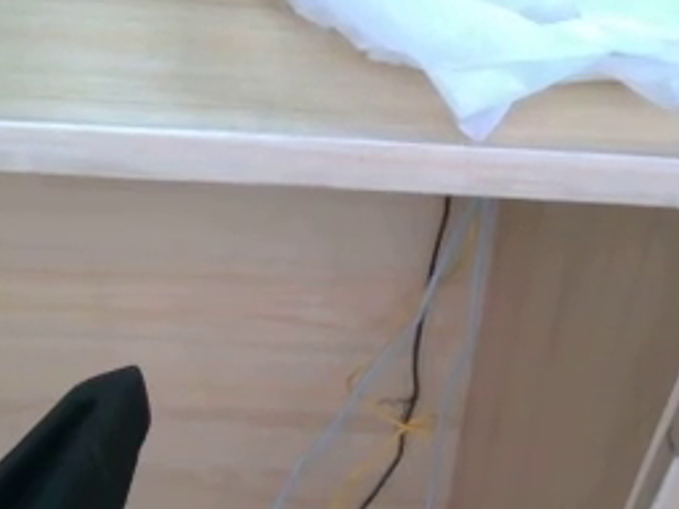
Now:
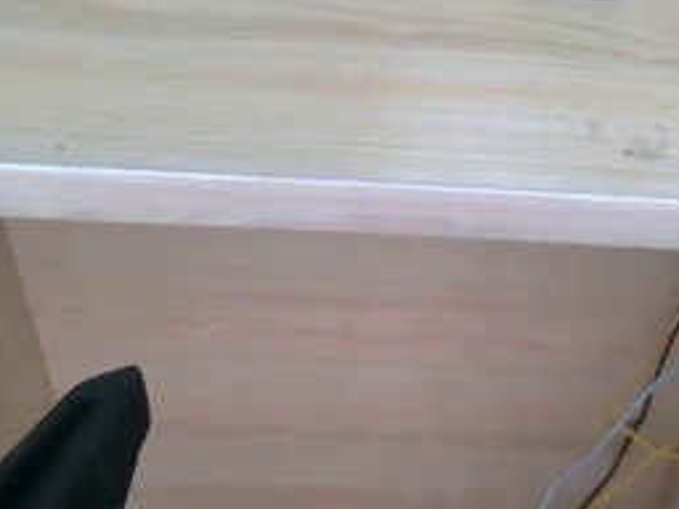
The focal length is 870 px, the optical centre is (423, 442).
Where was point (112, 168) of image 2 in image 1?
out of view
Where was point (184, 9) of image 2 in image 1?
out of view
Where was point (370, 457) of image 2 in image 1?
hidden
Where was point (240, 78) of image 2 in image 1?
out of view
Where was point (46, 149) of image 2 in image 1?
out of view
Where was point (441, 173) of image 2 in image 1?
out of view
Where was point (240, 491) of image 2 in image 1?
hidden
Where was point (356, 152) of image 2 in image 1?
out of view
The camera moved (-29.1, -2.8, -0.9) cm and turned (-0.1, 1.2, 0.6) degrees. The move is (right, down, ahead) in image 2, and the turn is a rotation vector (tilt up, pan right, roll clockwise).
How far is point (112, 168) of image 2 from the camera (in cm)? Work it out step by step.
In image 1: out of view, so can't triangulate
Depth ≈ 26.2 cm
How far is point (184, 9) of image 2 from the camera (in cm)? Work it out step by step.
In image 1: out of view, so can't triangulate
Depth ≈ 35.2 cm
